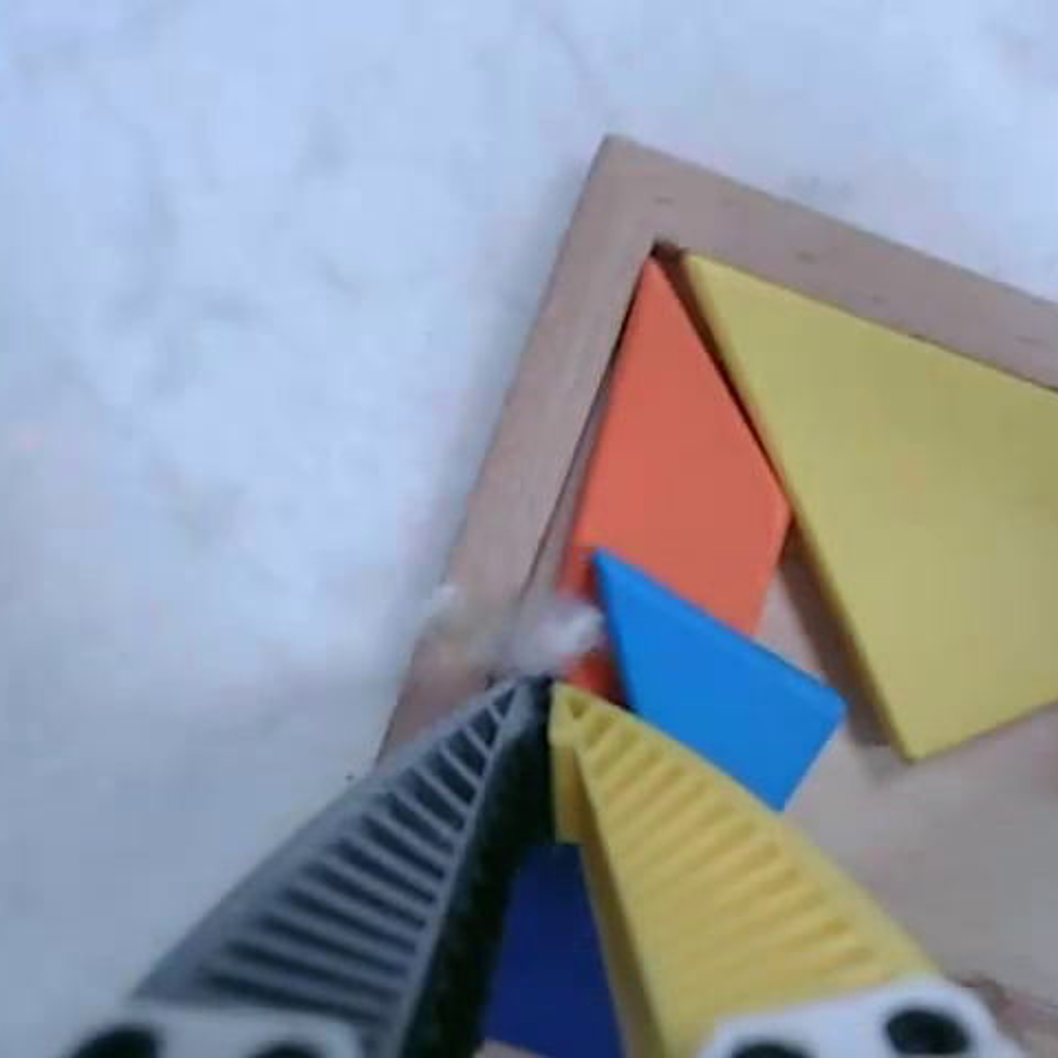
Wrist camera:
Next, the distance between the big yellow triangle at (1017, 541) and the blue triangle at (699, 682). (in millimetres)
Approx. 42 mm.
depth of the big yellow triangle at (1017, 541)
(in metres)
Approx. 0.12 m.
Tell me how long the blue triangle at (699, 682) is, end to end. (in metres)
Approx. 0.03 m.
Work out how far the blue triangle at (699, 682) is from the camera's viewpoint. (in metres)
Approx. 0.12 m.
